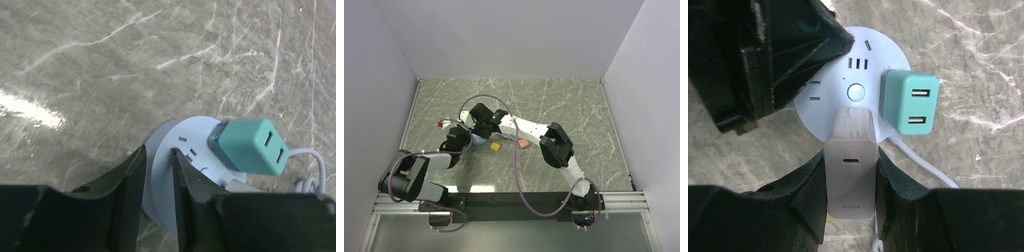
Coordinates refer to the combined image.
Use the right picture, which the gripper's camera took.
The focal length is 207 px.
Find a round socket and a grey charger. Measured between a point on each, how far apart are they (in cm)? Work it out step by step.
Round socket: pixel (837, 78), depth ≈ 16.0 cm
Grey charger: pixel (850, 157), depth ≈ 11.1 cm
Gap across the image ≈ 5.4 cm
Depth gap = 16.0 − 11.1 = 4.9 cm
Distance = √(gap across the image² + depth gap²) = √(5.4² + 4.9²) = 7.3 cm
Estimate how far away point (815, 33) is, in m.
0.111
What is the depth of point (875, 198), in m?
0.124
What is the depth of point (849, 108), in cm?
16.0
